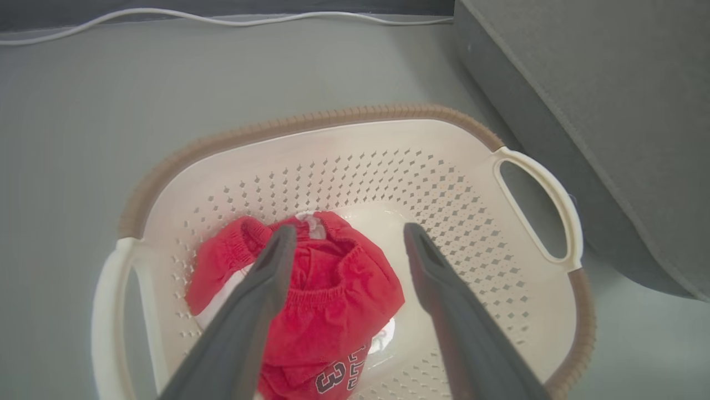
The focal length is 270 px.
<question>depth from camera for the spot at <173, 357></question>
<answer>The depth is 141 mm.</answer>
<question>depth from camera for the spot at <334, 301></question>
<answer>The depth is 236 mm.</answer>
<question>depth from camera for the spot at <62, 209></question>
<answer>The depth is 263 mm.</answer>
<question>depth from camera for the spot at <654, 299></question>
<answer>The depth is 403 mm.</answer>
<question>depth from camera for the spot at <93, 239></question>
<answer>The depth is 260 mm.</answer>
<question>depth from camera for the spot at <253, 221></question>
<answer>The depth is 247 mm.</answer>
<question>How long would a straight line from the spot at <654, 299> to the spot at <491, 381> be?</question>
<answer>approx 575 mm</answer>
